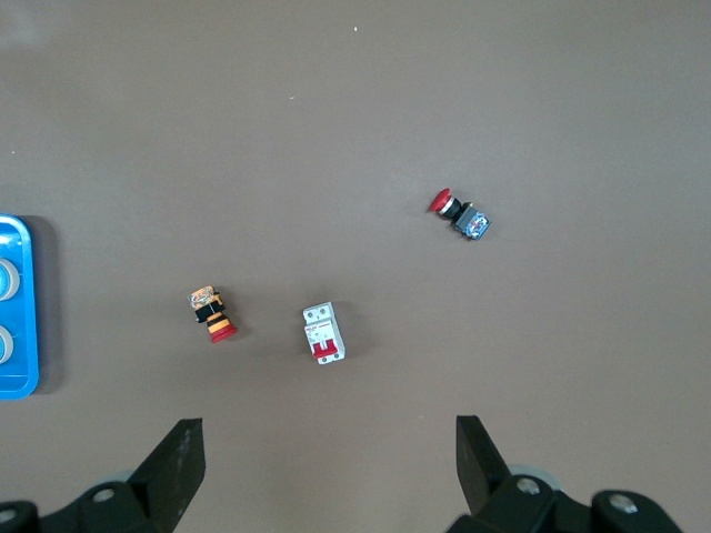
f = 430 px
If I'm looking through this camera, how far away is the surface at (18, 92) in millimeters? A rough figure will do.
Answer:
About 600 mm
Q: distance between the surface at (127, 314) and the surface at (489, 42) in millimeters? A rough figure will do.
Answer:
About 642 mm
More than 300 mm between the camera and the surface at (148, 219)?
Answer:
Yep
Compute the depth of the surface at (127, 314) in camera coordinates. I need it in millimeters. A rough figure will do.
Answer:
About 626 mm
